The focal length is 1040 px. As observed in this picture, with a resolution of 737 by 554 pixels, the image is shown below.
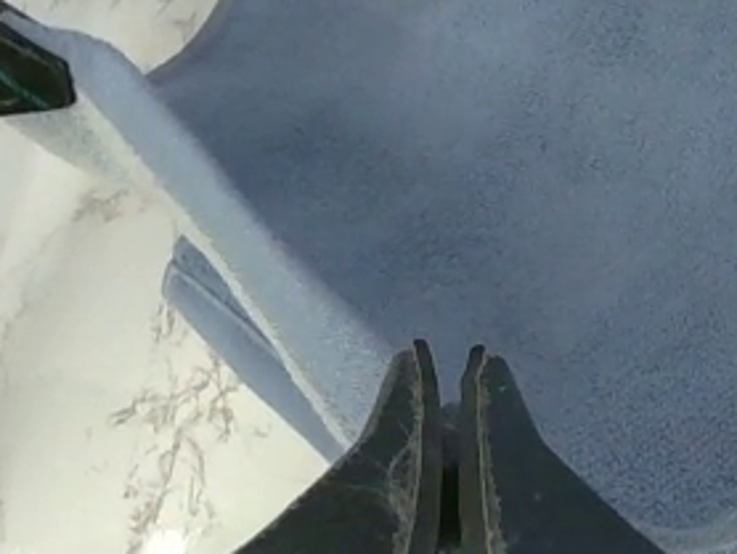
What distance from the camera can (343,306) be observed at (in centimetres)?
18.5

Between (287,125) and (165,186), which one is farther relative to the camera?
(287,125)

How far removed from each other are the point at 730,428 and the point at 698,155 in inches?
2.48

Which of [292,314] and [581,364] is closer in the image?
[292,314]

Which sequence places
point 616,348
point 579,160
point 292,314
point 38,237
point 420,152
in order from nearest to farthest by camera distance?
1. point 292,314
2. point 616,348
3. point 579,160
4. point 420,152
5. point 38,237

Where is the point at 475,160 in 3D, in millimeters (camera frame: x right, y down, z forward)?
(28, -30, 267)

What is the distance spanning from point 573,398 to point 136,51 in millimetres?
270

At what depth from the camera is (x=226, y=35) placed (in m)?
0.333

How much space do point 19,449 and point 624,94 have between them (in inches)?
11.83

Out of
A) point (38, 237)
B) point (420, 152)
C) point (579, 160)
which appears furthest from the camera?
point (38, 237)

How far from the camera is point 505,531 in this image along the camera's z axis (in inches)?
3.33

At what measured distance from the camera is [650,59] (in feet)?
0.781

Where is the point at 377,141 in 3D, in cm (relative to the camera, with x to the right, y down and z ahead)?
(0.3, -3.8, 28.8)

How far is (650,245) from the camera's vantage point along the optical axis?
22.8 cm

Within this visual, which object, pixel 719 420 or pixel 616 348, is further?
pixel 616 348

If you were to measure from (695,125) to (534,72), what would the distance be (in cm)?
5.0

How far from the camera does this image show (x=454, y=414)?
120mm

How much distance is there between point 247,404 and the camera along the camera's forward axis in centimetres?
33.9

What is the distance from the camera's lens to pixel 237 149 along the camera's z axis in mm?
302

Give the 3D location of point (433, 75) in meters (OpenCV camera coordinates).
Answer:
(0.018, -0.056, 0.285)

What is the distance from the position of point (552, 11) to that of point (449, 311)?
0.268 feet

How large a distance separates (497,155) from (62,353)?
230 millimetres

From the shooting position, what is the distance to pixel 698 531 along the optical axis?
0.191 m
